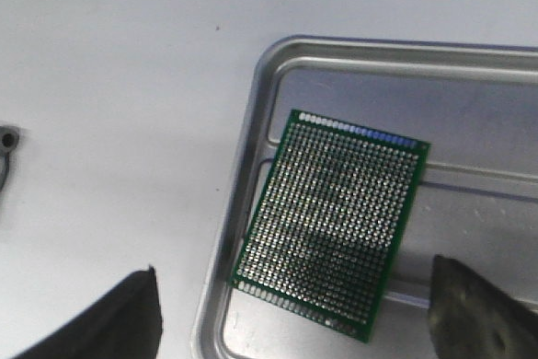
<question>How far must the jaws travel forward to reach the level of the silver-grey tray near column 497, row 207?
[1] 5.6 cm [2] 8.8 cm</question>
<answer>[1]</answer>
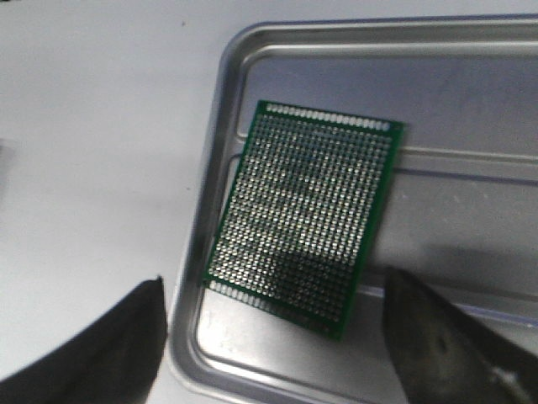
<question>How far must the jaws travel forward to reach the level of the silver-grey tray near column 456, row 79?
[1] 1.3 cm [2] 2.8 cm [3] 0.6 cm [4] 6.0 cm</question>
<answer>[4]</answer>
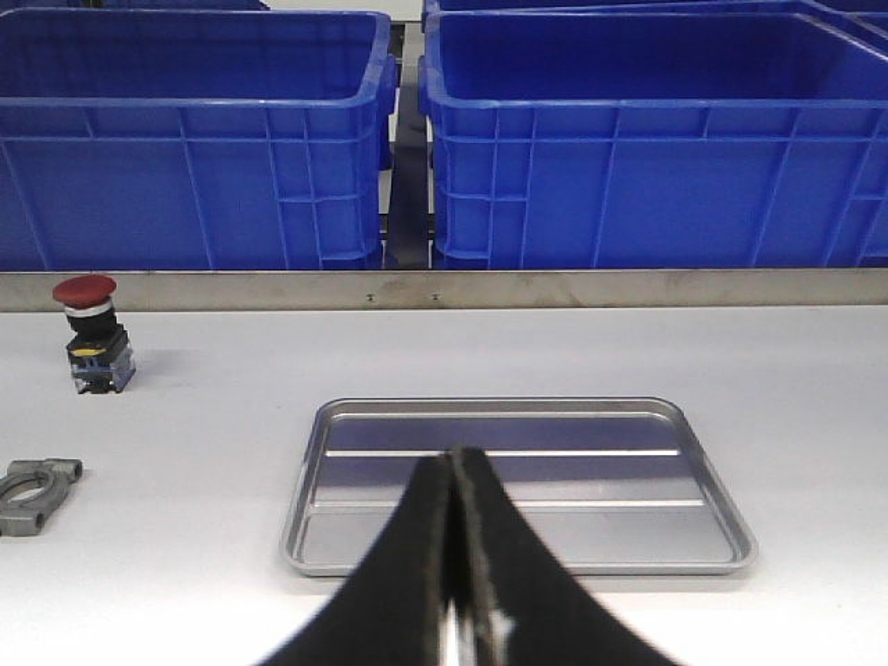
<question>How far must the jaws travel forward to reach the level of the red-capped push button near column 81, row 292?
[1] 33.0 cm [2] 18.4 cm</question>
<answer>[1]</answer>
